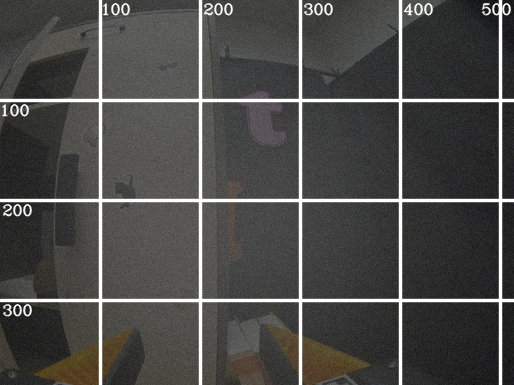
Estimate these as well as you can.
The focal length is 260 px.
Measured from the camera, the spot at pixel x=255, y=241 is 84 cm away.
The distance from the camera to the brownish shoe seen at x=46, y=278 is 29 cm.
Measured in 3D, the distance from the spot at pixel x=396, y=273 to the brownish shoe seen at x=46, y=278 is 97 cm.
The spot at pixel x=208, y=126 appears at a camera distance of 38 cm.
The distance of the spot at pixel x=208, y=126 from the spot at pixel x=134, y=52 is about 25 cm.
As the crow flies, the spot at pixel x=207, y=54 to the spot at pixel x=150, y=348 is 61 cm.
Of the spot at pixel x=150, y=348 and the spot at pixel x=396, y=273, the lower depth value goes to the spot at pixel x=150, y=348.
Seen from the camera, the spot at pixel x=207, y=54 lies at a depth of 42 cm.
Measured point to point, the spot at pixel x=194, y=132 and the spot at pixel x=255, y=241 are 57 cm apart.
